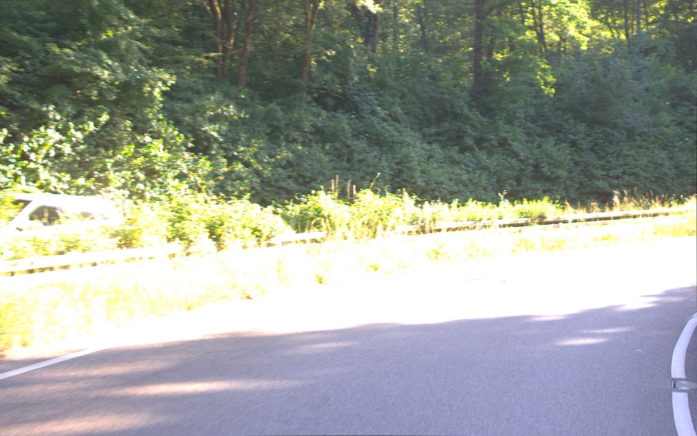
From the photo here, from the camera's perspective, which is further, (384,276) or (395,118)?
(395,118)

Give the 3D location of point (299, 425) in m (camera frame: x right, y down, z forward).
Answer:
(-0.31, 1.39, 8.25)

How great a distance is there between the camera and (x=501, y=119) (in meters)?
50.6

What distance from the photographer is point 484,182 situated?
1830 inches

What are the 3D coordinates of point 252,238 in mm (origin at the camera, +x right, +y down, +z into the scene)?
(-1368, 352, 18075)

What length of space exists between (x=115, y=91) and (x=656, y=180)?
2822 centimetres

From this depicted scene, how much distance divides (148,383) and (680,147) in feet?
166

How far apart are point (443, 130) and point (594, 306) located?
3104 centimetres

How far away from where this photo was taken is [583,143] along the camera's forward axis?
52.5m

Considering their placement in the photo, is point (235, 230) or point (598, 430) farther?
point (235, 230)

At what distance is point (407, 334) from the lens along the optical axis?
13.4 metres

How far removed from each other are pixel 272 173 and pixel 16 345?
28.1 metres

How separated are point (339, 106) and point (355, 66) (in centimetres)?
349

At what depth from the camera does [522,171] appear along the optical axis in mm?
48411

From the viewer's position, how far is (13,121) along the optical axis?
30.8m

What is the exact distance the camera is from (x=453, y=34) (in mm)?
61505

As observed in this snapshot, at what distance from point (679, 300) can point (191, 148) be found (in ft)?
65.3

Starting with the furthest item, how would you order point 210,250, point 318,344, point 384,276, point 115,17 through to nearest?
point 115,17
point 384,276
point 210,250
point 318,344

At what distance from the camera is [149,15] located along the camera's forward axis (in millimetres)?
38951

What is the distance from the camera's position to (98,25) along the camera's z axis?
34.4 m

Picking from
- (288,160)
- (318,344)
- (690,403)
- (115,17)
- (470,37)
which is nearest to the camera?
(690,403)

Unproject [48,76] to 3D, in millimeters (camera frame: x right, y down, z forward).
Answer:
(-7798, -3561, 32529)

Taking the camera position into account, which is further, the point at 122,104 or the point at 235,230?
the point at 122,104
